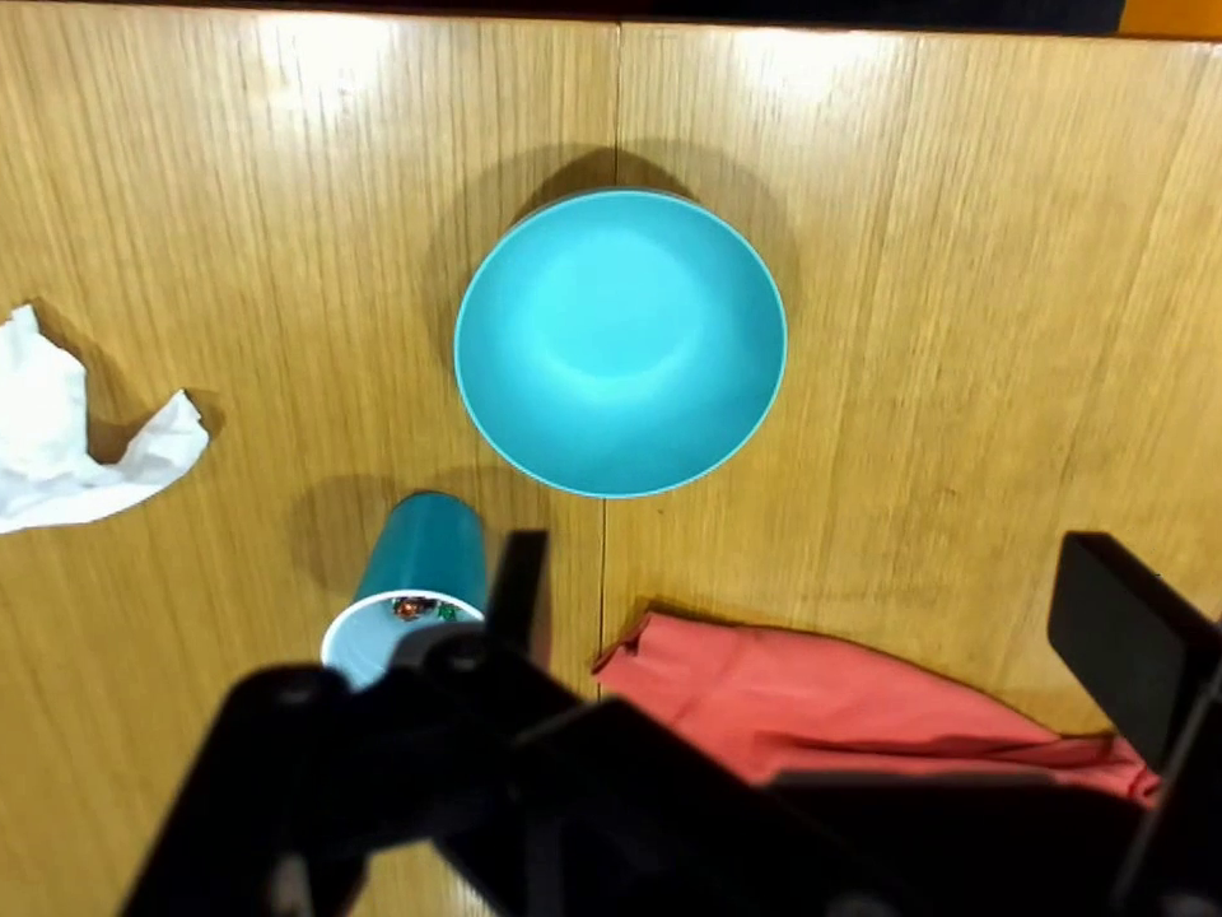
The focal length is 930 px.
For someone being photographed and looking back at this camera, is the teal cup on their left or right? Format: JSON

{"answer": "right"}

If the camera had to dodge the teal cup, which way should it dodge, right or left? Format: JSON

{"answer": "right"}

